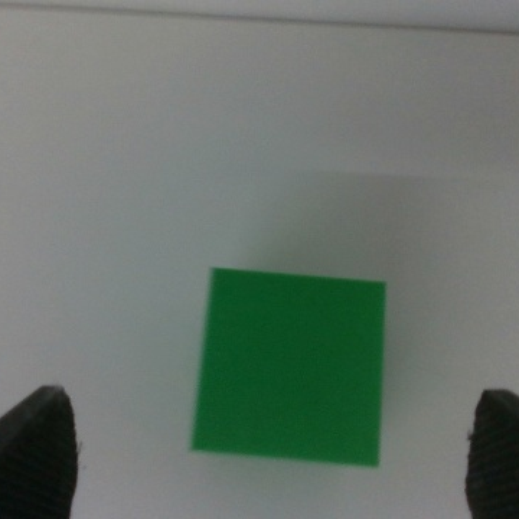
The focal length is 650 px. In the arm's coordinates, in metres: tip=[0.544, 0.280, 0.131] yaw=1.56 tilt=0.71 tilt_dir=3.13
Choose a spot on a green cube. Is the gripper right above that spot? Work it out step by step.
Green cube: at (291, 366)
Going straight down, the gripper lands at: (260, 459)
Gap right in the picture: about 0.009 m
Gap up in the picture: about 0.024 m
Picture right, in the arm's axes = (cos(yaw), sin(yaw)) = (cos(1.56), sin(1.56)) = (0.011, 1.000)
Picture up, in the arm's axes = (-sin(yaw), cos(yaw)) = (-1.000, 0.011)
Move = gap right * picture right + gap up * picture up = 0.009 * (0.011, 1.000) + 0.024 * (-1.000, 0.011) = (-0.024, 0.009) m
Goal = tip + move = (0.544, 0.280) + (-0.024, 0.009) = (0.520, 0.289) m
Distance to move = sqrt((-0.024)^2 + 0.009^2) = 0.026 m
Lined up (within 0.02 m)? 0.026 >= 0.02, so no
